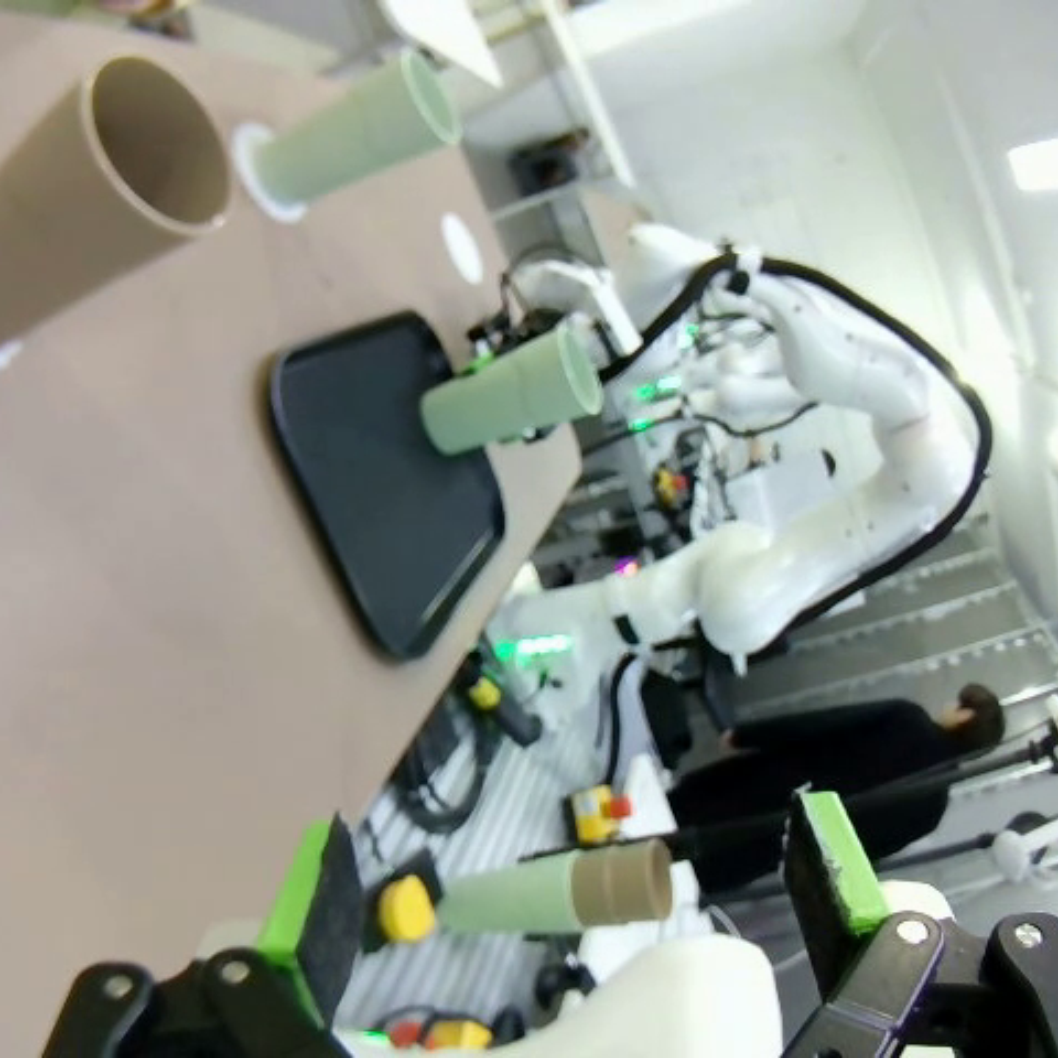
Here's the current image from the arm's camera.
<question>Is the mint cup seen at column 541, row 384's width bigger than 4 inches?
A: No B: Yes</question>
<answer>A: No</answer>
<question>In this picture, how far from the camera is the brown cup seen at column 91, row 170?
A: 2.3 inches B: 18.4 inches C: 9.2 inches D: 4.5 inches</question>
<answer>C: 9.2 inches</answer>
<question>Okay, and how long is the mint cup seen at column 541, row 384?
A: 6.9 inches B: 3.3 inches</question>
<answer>A: 6.9 inches</answer>
